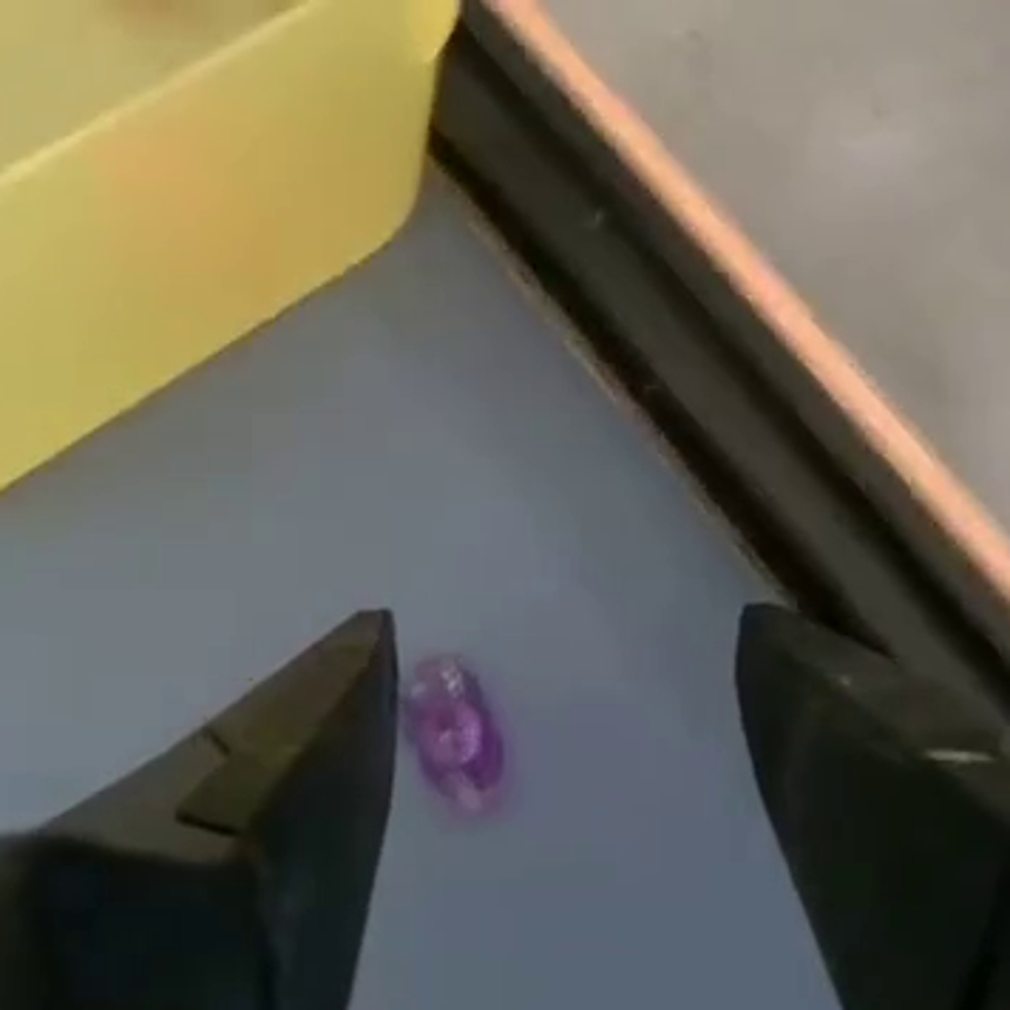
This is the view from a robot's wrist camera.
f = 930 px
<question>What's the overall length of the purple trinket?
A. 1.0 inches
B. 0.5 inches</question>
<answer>A.</answer>
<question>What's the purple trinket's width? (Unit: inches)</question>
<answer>0.5 inches</answer>
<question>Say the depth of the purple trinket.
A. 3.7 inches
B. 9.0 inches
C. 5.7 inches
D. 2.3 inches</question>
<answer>C.</answer>
